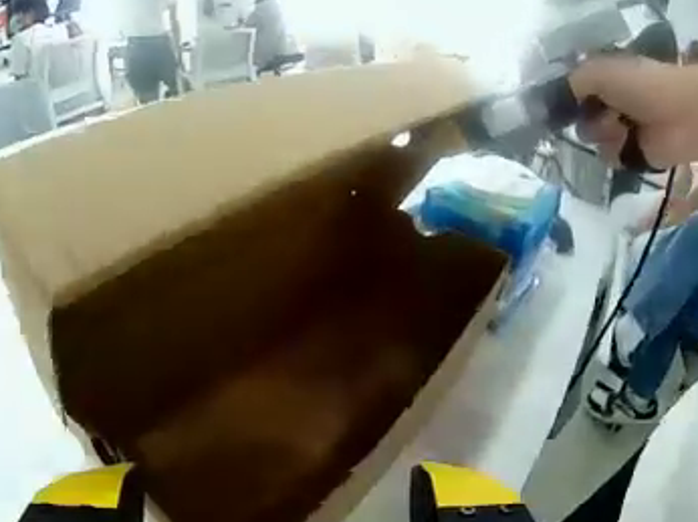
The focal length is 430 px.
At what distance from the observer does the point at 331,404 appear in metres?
0.299

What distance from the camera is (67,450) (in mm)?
226

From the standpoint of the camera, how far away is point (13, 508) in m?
0.175

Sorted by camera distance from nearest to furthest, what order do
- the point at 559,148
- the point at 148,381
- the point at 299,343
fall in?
the point at 148,381
the point at 299,343
the point at 559,148

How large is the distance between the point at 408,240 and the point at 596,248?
1.261 ft

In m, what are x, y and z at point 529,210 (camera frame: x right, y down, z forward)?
(0.158, -0.044, 0.346)

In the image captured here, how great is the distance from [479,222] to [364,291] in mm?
124

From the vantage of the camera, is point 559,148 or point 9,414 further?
point 559,148

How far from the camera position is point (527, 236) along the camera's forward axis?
1.102ft

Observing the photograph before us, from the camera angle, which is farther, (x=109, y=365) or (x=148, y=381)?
(x=148, y=381)

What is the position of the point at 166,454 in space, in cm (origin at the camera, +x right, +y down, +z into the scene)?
(-11.5, 12.7, 24.0)

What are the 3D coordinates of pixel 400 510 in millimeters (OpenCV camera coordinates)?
(39, 155, 236)

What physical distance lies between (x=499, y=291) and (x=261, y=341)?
0.192 metres

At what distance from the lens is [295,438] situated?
270 mm

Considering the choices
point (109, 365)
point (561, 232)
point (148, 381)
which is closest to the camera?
point (109, 365)

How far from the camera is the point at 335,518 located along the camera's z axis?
201 millimetres

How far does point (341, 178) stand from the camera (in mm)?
320

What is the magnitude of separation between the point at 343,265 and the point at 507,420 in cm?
19.3

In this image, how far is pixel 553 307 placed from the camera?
437mm

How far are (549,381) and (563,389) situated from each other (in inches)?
0.63

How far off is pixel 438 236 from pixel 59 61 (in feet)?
8.224

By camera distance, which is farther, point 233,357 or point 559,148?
point 559,148

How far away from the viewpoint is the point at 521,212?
0.343 meters
